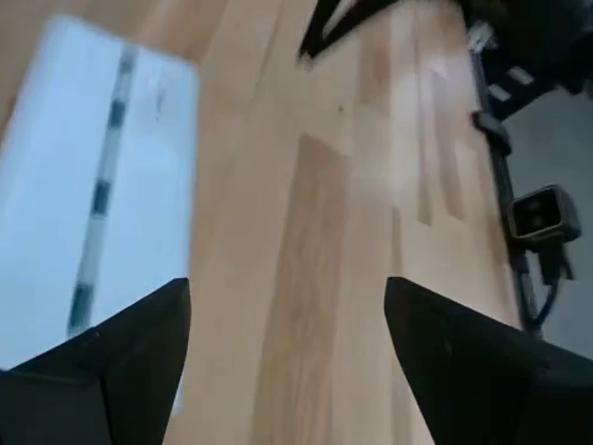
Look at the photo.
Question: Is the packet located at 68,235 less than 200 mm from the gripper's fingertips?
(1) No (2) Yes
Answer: (2) Yes

